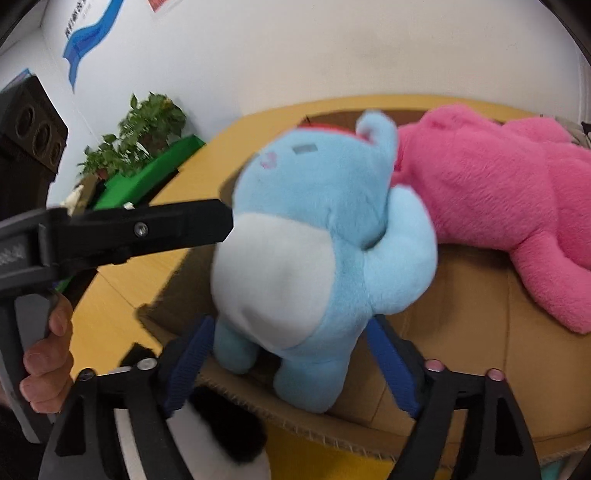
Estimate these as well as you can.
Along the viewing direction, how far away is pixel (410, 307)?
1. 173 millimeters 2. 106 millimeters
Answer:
1
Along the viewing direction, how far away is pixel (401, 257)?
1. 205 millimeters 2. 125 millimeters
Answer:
2
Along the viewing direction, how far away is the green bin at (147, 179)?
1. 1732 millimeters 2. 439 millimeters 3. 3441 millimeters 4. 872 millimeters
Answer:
4
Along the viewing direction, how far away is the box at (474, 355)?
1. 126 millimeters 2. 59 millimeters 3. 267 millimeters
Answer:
1
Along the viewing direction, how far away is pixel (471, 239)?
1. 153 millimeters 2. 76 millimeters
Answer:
1
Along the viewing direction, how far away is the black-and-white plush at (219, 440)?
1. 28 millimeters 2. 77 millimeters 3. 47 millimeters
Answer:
2
